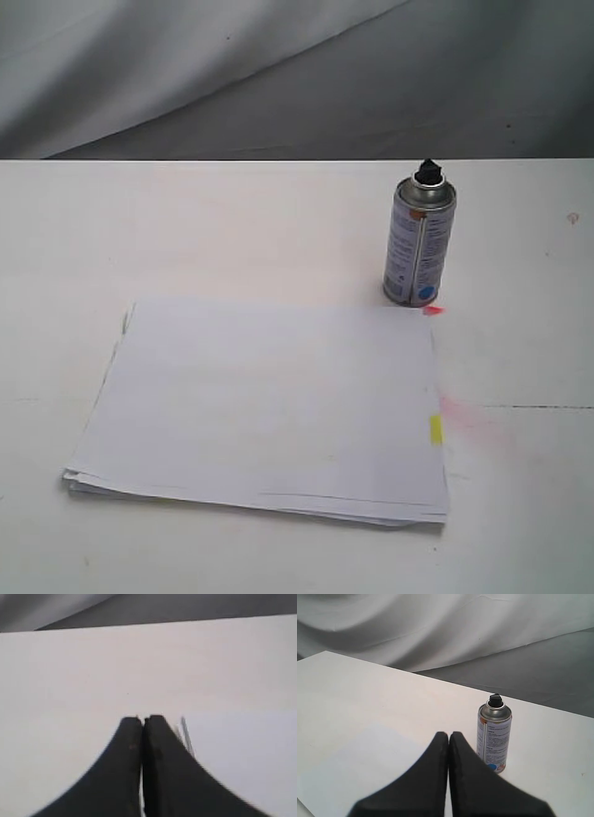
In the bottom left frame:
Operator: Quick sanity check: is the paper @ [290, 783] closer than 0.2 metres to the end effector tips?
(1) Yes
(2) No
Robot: 2
